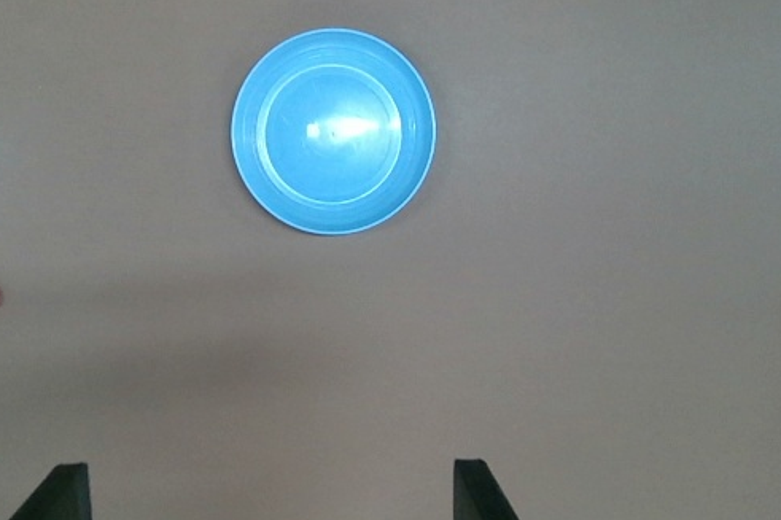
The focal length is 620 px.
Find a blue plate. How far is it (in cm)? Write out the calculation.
Location: (334, 118)
Endpoints: (334, 29), (334, 234)
Apparent size = 234 - 29 = 205 px
True size ≈ 20.0 cm
Depth = focal length * true size / apparent size = 620 * 20.0 / 205 = 60.5 cm
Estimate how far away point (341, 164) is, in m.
0.618
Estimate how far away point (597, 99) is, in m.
0.613
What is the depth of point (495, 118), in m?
0.617
